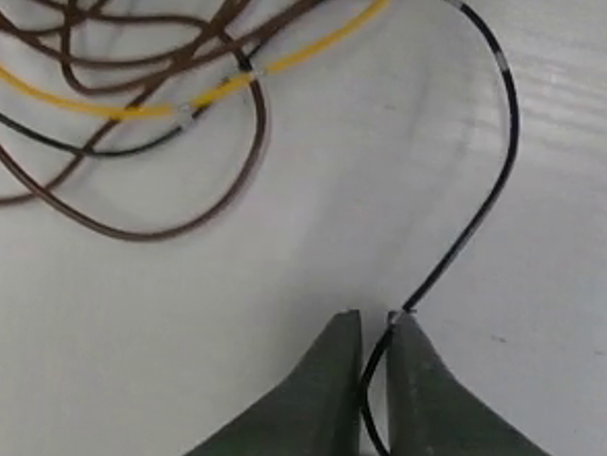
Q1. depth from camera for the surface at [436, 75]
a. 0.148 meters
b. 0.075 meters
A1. a

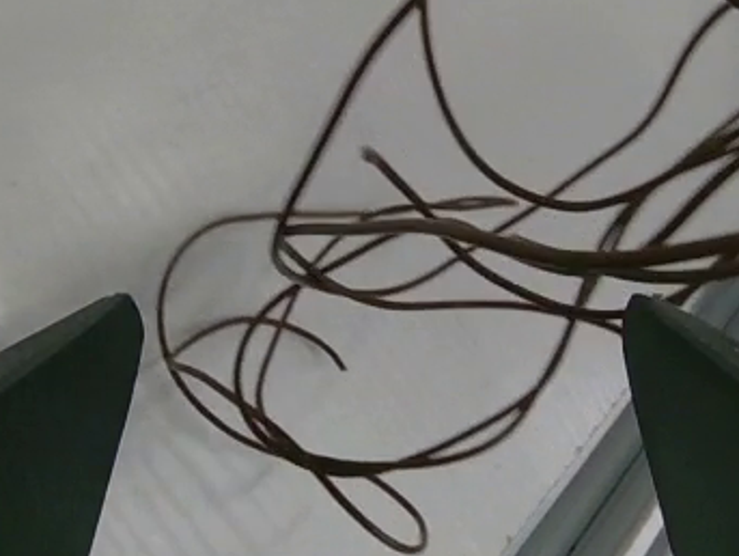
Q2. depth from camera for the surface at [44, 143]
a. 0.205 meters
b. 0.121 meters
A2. a

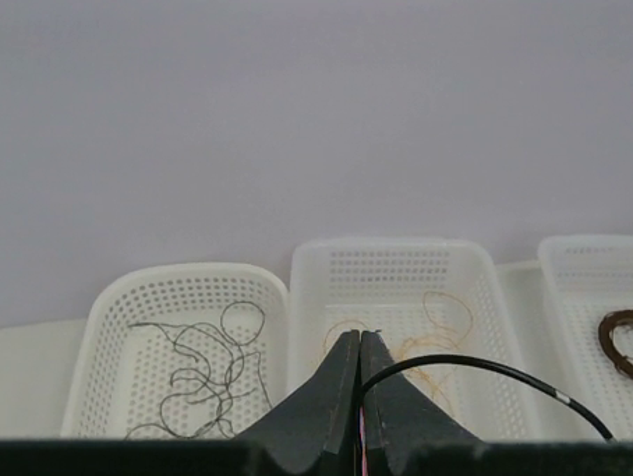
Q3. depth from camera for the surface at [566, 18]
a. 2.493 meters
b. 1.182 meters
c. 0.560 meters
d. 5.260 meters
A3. c

